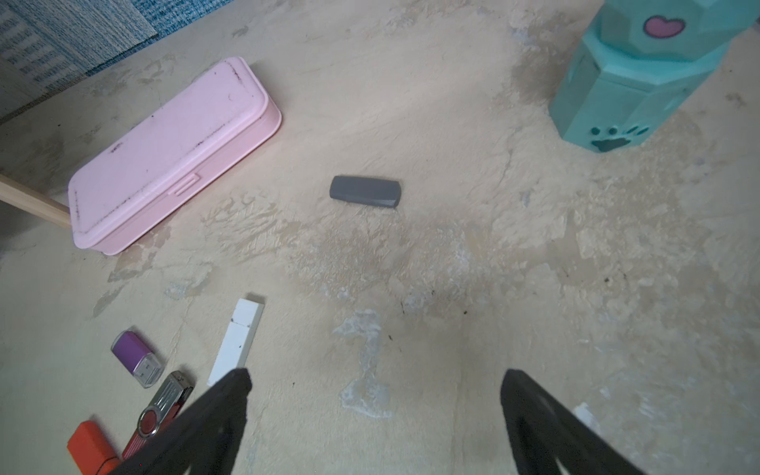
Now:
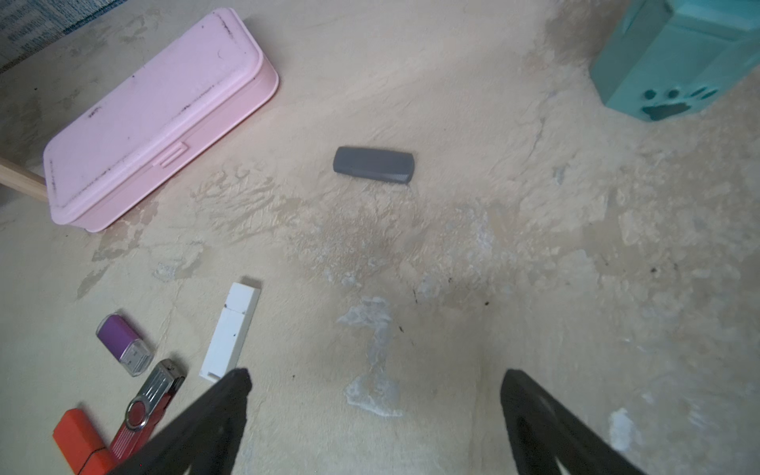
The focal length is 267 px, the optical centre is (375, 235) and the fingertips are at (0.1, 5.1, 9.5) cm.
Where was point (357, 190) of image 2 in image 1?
[350, 214]
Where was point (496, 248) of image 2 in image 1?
[473, 263]
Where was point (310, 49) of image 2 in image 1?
[309, 90]
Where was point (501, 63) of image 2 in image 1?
[474, 103]
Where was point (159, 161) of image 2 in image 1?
[173, 190]
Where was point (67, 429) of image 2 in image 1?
[81, 440]
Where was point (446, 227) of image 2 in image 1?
[429, 246]
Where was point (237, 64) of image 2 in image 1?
[246, 105]
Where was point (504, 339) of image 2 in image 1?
[481, 344]
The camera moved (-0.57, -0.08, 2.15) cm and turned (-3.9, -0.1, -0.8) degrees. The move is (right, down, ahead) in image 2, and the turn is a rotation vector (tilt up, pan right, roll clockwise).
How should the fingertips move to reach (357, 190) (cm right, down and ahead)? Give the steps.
Match in image 1: (350, 214)
Lens distortion: small
Corrected for the turn = (350, 214) rotated by (3.9, 0.1, 0.8) degrees = (351, 195)
Parallax in x = 351 - 357 = -6 px, too small to triangulate
Estimated depth ≈ 18.3 cm
Right of the camera ≈ -1.3 cm
Down from the camera ≈ -2.9 cm
Offset = (right, down, depth) - fingertips = (-1.3, -2.9, 18.3) - (0.1, 5.1, 9.5) = (-1.4, -8.0, 8.8) cm
Between the fingers? no
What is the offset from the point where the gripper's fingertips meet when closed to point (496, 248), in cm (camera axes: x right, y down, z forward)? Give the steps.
Match in image 1: (473, 263)
Lens distortion: small
Corrected for the turn = (473, 263) rotated by (3.9, 0.1, 0.8) degrees = (473, 246)
Parallax in x = 473 - 496 = -23 px
Pixels from centre = 473 - 375 = 98 px
Depth = (focal length * move right - pixels from centre * move ahead) / parallax = (267 * (-0.57) - 98 * 2.15) / (-23) = (-152.19 - 210.7) / (-23) = -362.89 / (-23) = 15.8 cm
Right of the camera = (x - centre x) * depth / focal length = (496 - 375) * 15.8 / 267 = 7.2 cm
Down from the camera = (y - centre y) * depth / focal length = (248 - 235) * 15.8 / 267 = 0.8 cm
Offset = (right, down, depth) - fingertips = (7.2, 0.8, 15.8) - (0.1, 5.1, 9.5) = (7.1, -4.3, 6.3) cm
Between the fingers? no
